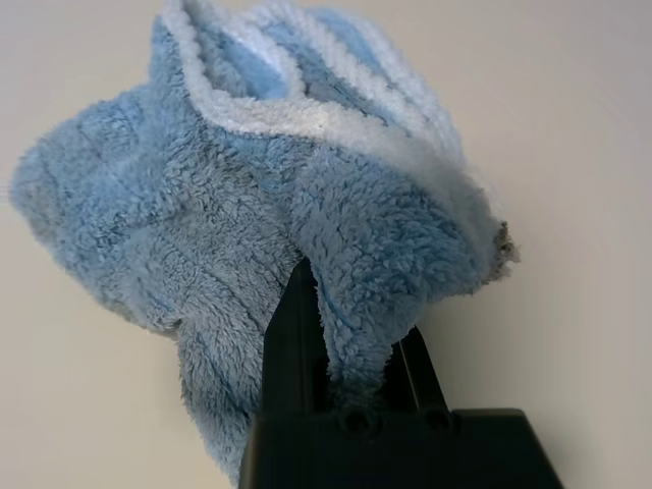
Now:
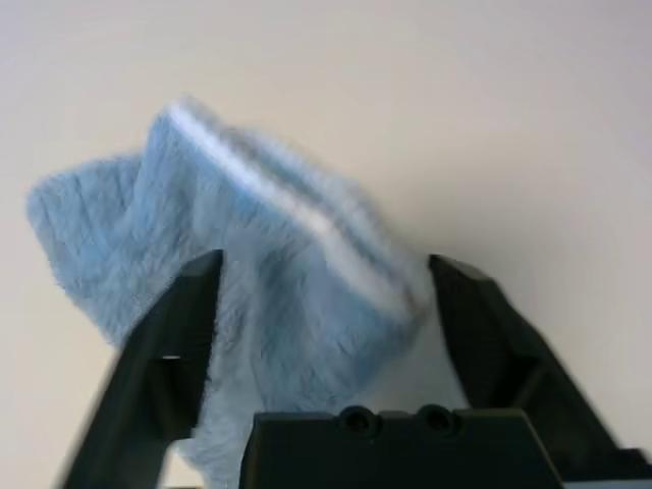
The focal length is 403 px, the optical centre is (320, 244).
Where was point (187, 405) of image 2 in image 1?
on the gripper
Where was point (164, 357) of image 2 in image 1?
on the gripper
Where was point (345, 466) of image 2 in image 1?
on the gripper
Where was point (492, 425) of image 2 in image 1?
on the gripper
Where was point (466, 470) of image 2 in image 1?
on the gripper
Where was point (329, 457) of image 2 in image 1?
on the gripper
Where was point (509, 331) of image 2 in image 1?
on the gripper
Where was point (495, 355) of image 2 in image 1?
on the gripper
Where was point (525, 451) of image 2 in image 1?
on the gripper
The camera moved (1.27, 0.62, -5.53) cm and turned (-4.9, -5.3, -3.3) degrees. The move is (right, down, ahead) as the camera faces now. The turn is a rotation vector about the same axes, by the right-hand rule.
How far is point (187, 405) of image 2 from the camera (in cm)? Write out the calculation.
Same point in image 1: it moves with the camera, so can't triangulate
Depth ≈ 9.2 cm
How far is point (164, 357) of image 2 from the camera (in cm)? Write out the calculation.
Same point in image 1: it moves with the camera, so can't triangulate
Depth ≈ 8.1 cm
